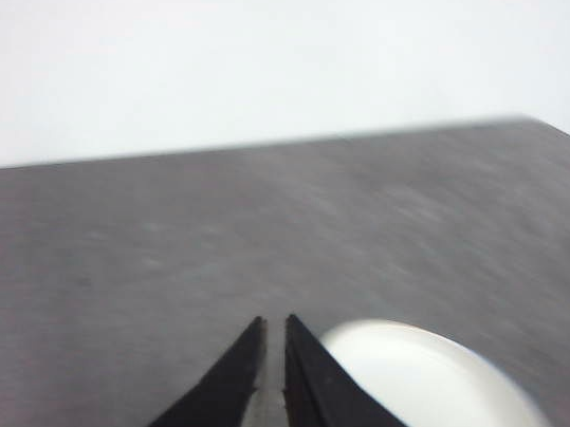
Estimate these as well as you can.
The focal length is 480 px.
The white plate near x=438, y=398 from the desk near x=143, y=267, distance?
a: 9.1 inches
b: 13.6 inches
b: 13.6 inches
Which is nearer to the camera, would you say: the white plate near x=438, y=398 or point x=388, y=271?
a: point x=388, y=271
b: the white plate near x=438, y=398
b: the white plate near x=438, y=398
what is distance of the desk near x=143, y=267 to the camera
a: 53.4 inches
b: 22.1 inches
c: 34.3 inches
b: 22.1 inches
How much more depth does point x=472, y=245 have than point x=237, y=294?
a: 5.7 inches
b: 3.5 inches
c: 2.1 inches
a: 5.7 inches
